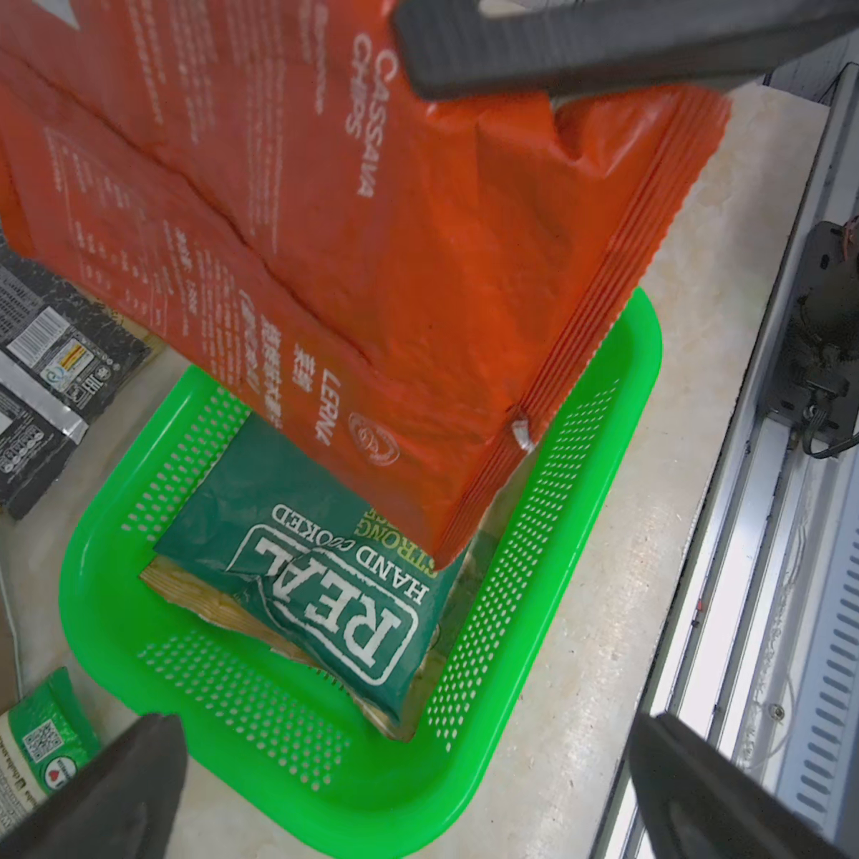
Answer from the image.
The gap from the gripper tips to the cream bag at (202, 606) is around 26 centimeters.
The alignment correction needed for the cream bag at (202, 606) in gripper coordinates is 12 centimeters to the left and 14 centimeters down.
